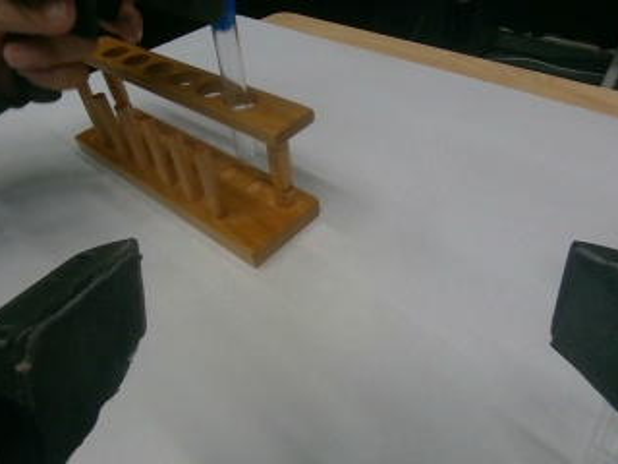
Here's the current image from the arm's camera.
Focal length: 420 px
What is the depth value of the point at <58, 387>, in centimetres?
approximately 6.0 centimetres
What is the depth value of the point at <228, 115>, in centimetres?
approximately 25.7 centimetres
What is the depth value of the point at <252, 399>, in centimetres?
approximately 21.5 centimetres
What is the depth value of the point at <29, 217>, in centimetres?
approximately 32.9 centimetres
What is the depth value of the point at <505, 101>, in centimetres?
approximately 41.2 centimetres
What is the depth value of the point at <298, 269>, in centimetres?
approximately 27.6 centimetres
